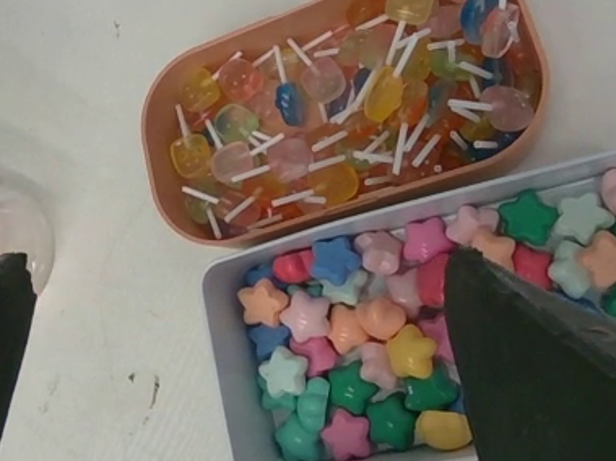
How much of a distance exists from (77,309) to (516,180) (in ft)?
0.830

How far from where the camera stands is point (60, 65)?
0.423m

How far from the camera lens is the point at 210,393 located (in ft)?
1.205

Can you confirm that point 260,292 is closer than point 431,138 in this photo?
No

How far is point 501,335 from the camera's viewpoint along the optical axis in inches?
4.78

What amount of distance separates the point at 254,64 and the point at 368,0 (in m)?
0.067

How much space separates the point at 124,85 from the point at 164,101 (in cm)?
6.5

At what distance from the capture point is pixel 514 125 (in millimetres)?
292

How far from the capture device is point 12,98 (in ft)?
1.420

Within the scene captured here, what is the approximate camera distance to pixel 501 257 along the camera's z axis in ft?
1.003

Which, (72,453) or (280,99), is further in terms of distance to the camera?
(72,453)

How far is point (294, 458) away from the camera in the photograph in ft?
1.104

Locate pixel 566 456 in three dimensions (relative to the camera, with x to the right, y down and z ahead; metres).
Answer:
(0.035, 0.030, 0.100)

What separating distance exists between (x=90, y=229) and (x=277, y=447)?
6.48 inches

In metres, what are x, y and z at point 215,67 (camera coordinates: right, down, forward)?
(-0.048, -0.084, 0.355)

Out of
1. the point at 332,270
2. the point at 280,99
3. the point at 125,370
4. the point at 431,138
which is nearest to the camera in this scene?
the point at 431,138

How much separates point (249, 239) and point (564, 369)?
23.4 cm

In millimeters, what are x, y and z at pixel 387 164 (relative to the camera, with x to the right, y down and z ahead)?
(34, -29, 308)

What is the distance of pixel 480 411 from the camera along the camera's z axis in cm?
13.3

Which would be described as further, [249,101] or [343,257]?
[249,101]

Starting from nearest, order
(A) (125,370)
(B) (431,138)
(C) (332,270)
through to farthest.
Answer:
(B) (431,138) → (C) (332,270) → (A) (125,370)

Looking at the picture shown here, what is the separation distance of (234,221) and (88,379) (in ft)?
0.442

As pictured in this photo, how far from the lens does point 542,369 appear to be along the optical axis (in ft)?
0.350
